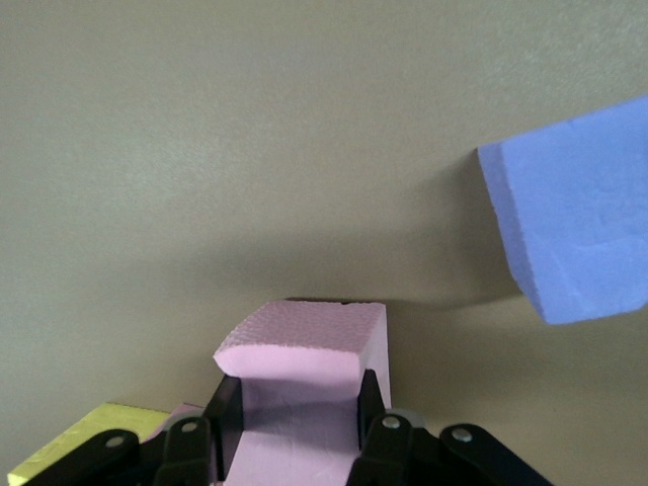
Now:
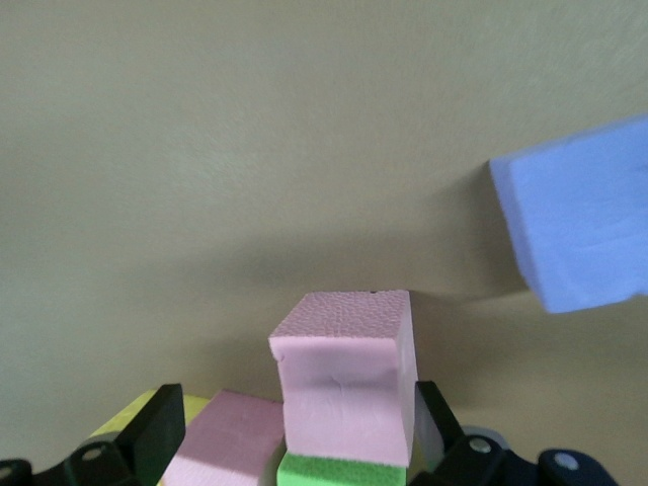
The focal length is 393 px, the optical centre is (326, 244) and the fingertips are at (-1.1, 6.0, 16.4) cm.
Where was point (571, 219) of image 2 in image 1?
[573, 213]
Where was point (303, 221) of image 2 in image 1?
[270, 216]
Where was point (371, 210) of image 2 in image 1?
[345, 204]
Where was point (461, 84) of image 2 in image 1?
[446, 61]
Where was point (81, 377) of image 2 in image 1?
[30, 388]
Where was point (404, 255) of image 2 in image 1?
[382, 256]
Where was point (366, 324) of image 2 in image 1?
[327, 335]
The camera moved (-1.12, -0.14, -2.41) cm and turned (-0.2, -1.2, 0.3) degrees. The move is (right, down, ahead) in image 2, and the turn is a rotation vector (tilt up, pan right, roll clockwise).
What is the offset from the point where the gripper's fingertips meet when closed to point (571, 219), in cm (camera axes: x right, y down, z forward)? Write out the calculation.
In image 1: (573, 213)
Lens distortion: small
Corrected for the turn = (573, 213) rotated by (0.2, 1.2, -0.3) degrees = (585, 210)
Disparity in x = 585 - 571 = 14 px
Pixels from centre = 585 - 326 = 259 px
Depth = (focal length · move right - pixels from centre · move ahead) / disparity = (393 · (-1.12) - 259 · (-2.41)) / 14 = (-440.16 - (-624.19)) / 14 = 184.03 / 14 = 13.1 cm
Right of the camera = (x - centre x) · depth / focal length = (571 - 326) · 13.1 / 393 = 8.2 cm
Down from the camera = (y - centre y) · depth / focal length = (219 - 244) · 13.1 / 393 = -0.8 cm
From the fingertips = (right, down, depth) - fingertips = (8.2, -0.8, 13.1) - (-1.1, 6.0, 16.4) = (9.3, -6.8, -3.3) cm
Between the fingers? no
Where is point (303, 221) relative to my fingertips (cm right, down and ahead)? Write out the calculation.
In image 1: (270, 216)
Lens distortion: small
Corrected for the turn = (270, 216) rotated by (0.2, 1.2, -0.3) degrees = (278, 215)
Disparity in x = 278 - 303 = -25 px
Pixels from centre = 278 - 326 = -48 px
Depth = (focal length · move right - pixels from centre · move ahead) / disparity = (393 · (-1.12) - (-48) · (-2.41)) / (-25) = (-440.16 - 115.68) / (-25) = -555.84 / (-25) = 22.2 cm
Right of the camera = (x - centre x) · depth / focal length = (303 - 326) · 22.2 / 393 = -1.3 cm
Down from the camera = (y - centre y) · depth / focal length = (221 - 244) · 22.2 / 393 = -1.3 cm
From the fingertips = (right, down, depth) - fingertips = (-1.3, -1.3, 22.2) - (-1.1, 6.0, 16.4) = (-0.2, -7.3, 5.8) cm
Between the fingers? no
